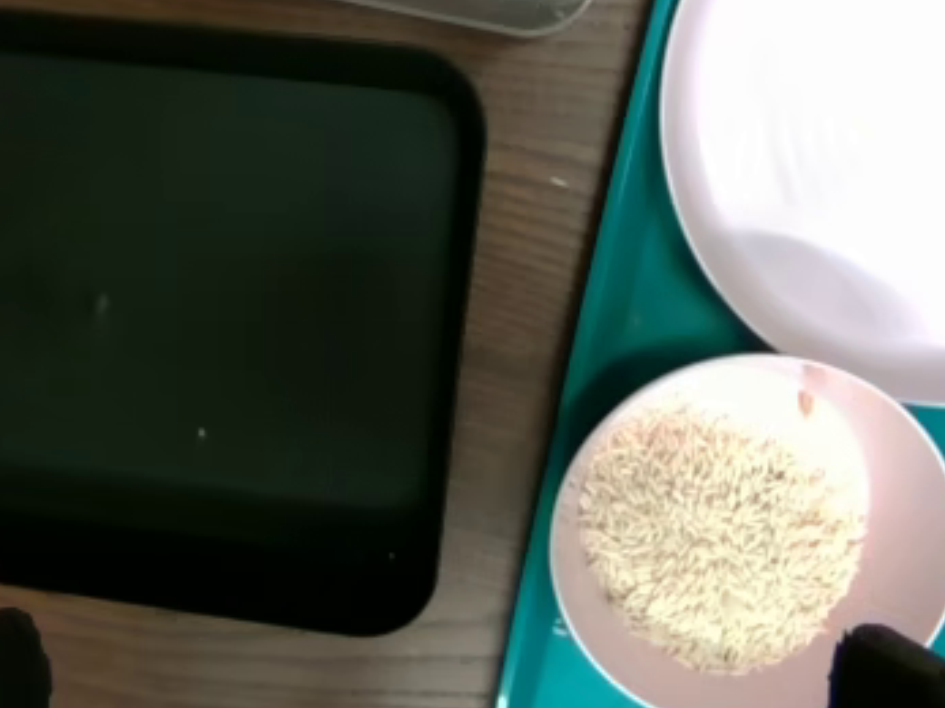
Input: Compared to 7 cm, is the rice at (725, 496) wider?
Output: Yes.
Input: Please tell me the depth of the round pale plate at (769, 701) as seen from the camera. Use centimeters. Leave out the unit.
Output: 27.9
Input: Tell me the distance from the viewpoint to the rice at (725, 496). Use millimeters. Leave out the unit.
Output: 295
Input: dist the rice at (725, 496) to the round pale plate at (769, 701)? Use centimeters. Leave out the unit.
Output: 6.5
